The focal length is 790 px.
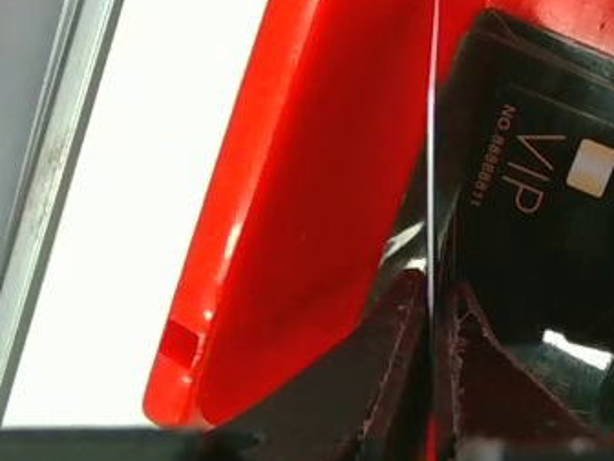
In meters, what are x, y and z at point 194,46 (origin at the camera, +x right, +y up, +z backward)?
(-0.030, 0.051, -0.226)

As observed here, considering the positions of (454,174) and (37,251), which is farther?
(37,251)

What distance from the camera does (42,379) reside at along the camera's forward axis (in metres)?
0.28

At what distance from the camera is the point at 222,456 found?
3.6cm

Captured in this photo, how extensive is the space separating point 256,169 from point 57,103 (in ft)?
0.48

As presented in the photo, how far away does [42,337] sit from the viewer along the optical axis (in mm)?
273

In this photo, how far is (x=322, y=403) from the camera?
3.41 inches

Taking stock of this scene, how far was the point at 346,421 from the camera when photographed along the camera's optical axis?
81 millimetres

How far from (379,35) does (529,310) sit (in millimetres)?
76

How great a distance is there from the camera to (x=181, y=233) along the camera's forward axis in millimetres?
239

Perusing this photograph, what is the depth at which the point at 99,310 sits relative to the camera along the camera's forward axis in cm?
26.0

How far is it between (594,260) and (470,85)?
0.05m

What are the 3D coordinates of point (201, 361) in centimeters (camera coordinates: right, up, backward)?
(-1.7, -2.2, -14.2)

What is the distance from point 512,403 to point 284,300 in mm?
78

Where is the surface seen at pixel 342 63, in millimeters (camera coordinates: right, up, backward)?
(6, 28, -132)

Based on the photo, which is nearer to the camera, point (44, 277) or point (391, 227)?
point (391, 227)

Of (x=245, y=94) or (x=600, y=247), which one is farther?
(x=600, y=247)

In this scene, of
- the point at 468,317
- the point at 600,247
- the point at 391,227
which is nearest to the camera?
the point at 468,317

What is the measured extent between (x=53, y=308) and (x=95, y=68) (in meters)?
0.08

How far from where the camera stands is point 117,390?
26.3cm

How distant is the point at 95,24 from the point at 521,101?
134mm

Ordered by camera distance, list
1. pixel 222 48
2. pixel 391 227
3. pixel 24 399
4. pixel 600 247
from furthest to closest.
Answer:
pixel 24 399, pixel 222 48, pixel 391 227, pixel 600 247

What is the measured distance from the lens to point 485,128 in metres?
0.17
